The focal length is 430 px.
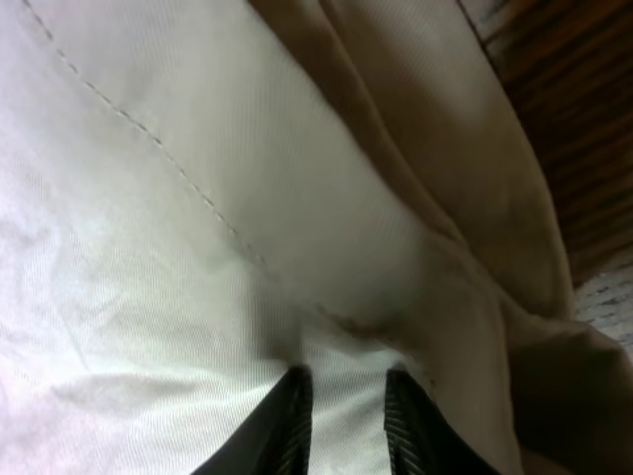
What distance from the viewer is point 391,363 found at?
8.5 centimetres

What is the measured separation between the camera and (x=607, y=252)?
6.2cm

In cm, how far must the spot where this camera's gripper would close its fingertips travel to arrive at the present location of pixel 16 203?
8.4

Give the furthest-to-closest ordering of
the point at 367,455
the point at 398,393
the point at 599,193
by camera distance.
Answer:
the point at 367,455 > the point at 398,393 > the point at 599,193

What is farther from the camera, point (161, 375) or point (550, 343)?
point (161, 375)

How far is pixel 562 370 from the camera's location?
74 millimetres

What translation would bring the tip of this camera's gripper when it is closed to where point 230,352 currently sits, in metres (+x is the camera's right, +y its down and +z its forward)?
(-0.026, -0.009, 0.001)

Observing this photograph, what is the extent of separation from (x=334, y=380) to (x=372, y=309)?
24 mm

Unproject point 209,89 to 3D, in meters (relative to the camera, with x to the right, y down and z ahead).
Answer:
(-0.017, -0.023, 0.069)

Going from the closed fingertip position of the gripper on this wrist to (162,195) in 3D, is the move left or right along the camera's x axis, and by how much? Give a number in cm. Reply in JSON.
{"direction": "left", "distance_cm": 3.6}

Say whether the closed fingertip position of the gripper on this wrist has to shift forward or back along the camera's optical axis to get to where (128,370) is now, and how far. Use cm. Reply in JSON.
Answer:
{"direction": "forward", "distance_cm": 2.2}

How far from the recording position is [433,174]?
64 millimetres

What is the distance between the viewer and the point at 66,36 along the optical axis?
0.238ft

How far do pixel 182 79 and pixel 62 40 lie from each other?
2.2cm

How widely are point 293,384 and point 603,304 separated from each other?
0.189 ft

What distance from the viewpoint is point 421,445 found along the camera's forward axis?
0.063 meters

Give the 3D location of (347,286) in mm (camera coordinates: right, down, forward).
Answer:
(6, 9, 78)

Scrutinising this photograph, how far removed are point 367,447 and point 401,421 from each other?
1.17 inches

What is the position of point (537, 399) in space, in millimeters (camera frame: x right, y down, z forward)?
(42, 31, 78)

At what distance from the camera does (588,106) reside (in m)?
0.053

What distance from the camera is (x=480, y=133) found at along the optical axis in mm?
58

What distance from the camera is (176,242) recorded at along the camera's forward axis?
87 millimetres

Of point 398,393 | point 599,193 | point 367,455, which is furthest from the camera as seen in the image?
point 367,455

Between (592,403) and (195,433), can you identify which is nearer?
(592,403)

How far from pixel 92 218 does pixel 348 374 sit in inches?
2.47

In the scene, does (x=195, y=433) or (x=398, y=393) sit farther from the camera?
(x=195, y=433)
